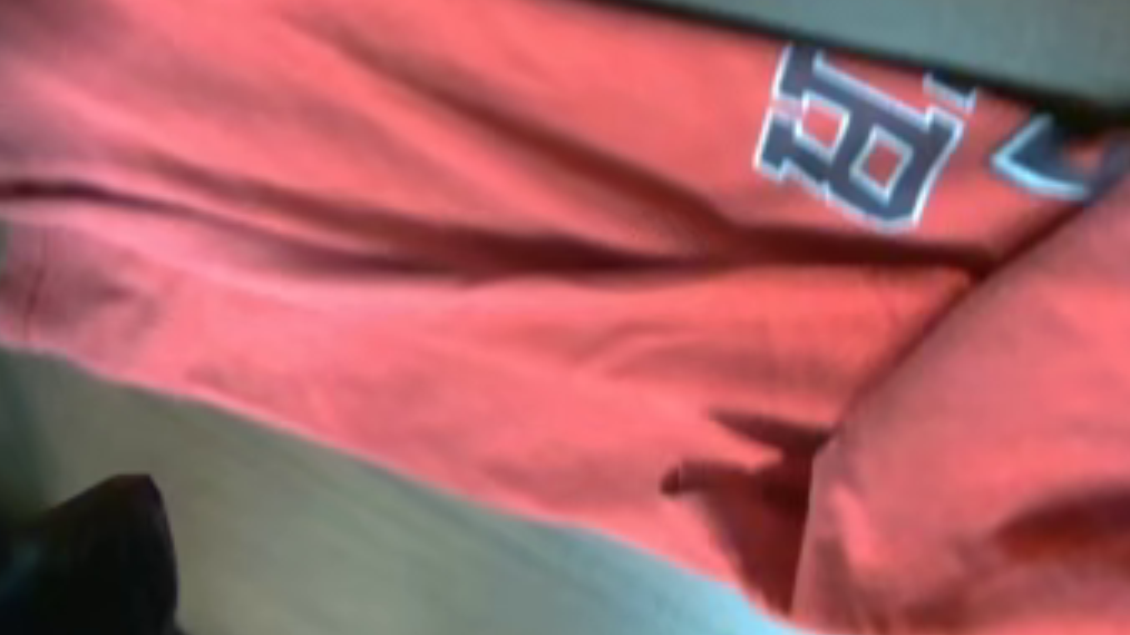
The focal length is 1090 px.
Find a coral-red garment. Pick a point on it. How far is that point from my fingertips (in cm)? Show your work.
Where the fingertips would meet: pixel (696, 560), depth ≈ 9.5 cm
Coral-red garment: pixel (697, 282), depth ≈ 28.8 cm
Ahead = object depth - fingertip depth = 28.8 - 9.5 = 19.3 cm
Right of the fingertips ≈ 0.0 cm
Down from the fingertips ≈ -0.3 cm
Total distance = sqrt(ahead^2 + right^2 + down^2) = sqrt(19.3^2 + 0.0^2 + (-0.3)^2) = 19.3 cm
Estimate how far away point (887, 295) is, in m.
0.272
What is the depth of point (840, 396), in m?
0.282
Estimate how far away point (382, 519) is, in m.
0.398
